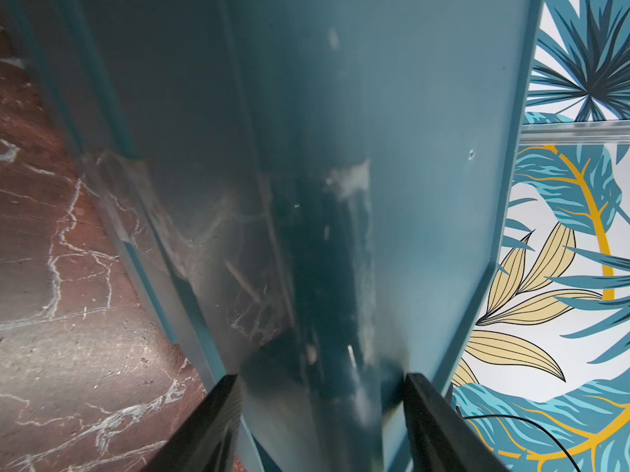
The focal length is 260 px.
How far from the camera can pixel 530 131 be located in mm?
636

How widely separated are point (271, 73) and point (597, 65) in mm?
698

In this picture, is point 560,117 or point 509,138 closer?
point 509,138

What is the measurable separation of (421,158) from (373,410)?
64mm

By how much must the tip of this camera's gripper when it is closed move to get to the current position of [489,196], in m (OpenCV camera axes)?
(0.088, -0.069, 0.039)

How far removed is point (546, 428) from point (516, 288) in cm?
26.1

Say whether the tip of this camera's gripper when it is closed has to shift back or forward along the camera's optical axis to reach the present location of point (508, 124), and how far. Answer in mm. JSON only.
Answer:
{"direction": "forward", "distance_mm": 36}

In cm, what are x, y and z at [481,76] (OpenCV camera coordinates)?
(5.8, -5.2, 8.9)

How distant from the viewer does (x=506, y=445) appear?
1.795 feet

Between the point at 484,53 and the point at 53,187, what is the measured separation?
25.1cm

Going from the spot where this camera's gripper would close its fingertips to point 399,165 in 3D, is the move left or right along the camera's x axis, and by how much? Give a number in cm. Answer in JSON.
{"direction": "right", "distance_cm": 1.7}

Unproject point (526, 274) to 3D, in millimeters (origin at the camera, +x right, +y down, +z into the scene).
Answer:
(485, 82, 593)

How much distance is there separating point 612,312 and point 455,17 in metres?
0.719

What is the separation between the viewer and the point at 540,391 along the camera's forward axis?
53.5 centimetres

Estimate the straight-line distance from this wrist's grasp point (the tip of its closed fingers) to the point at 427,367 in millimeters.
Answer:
47

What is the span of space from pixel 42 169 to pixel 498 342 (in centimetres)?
77.9

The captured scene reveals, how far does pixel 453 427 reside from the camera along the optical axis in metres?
0.067

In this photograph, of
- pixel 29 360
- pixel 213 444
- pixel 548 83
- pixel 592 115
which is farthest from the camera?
pixel 592 115

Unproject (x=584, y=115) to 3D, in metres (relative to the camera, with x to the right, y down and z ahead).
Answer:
(0.585, -0.245, 0.555)

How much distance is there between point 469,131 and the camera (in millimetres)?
91

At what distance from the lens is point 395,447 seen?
9.1 cm

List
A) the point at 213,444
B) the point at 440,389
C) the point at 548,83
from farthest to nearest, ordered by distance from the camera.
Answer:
the point at 548,83 > the point at 440,389 > the point at 213,444

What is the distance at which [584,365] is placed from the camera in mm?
506

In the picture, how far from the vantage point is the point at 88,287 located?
0.666 ft

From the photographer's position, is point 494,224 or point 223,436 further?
point 494,224

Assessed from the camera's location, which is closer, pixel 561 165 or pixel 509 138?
pixel 509 138

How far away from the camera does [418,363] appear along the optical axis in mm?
100
